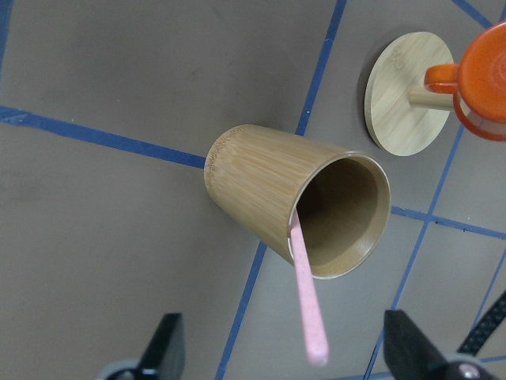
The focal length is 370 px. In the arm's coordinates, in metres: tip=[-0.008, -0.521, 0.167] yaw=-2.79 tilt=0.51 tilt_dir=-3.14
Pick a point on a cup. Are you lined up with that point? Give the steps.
Cup: pixel (262, 172)
Where the gripper would land: (174, 215)
Error right in the image ≈ 0.036 m
Error up in the image ≈ 0.050 m
Image right, in the arm's axes = (cos(yaw), sin(yaw)) = (cos(-2.79), sin(-2.79)) = (-0.939, -0.344)
Image up, in the arm's axes = (-sin(yaw), cos(yaw)) = (0.344, -0.939)
Move = error right × image right + error up × image up = 0.036 × (-0.939, -0.344) + 0.050 × (0.344, -0.939) = (-0.017, -0.059) m
New position = tip + move = (-0.008, -0.521) + (-0.017, -0.059) = (-0.025, -0.580) m
Length of the move = √((-0.017)² + (-0.059)²) = 0.061 m
Lined up (within 0.02 m)? 0.061 ≥ 0.02, so no
